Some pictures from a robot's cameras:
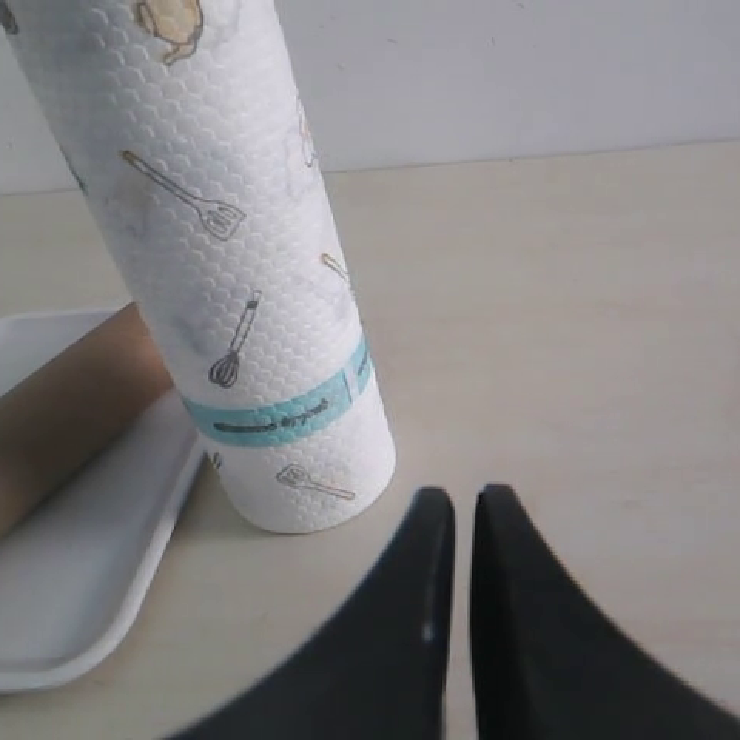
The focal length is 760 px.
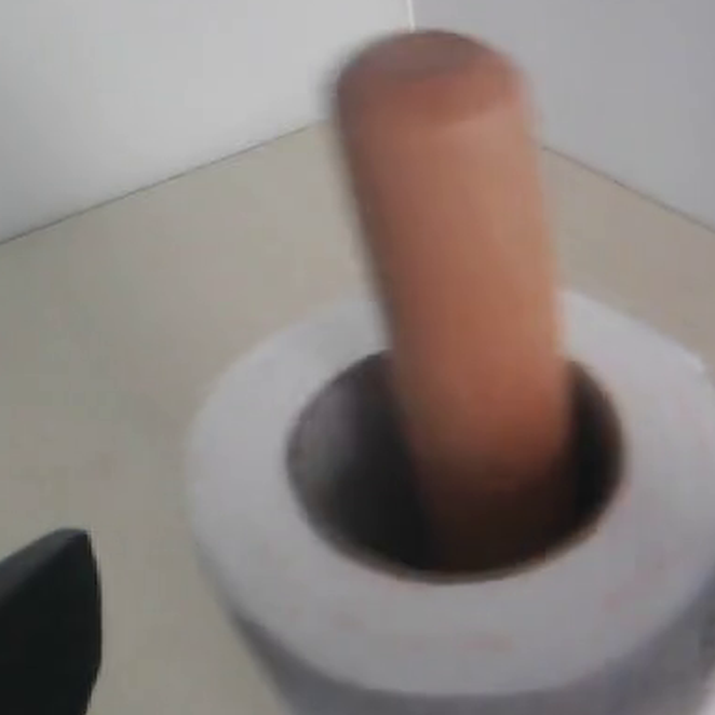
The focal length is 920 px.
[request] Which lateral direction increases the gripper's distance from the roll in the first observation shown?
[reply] Right
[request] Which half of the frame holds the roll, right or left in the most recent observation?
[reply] Right
